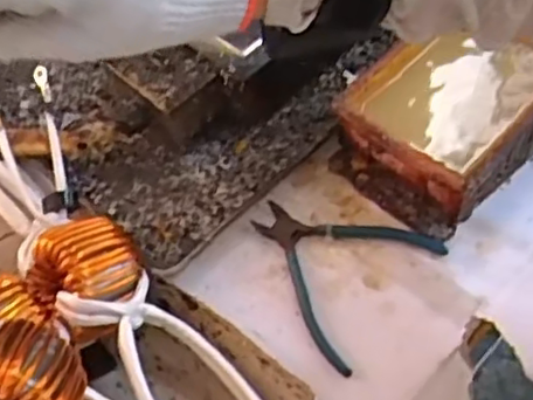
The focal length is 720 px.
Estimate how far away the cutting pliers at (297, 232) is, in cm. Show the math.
Edge pixels: (252, 223), (447, 253)
Actual size across the line of sight: about 15.4 cm
Size in the image = sqrt((447 - 252)^2 + (253 - 223)^2) = 197 px
Distance from the camera = focal length * actual size / size in the image = 720 * 15.4 / 197 = 56.3 cm
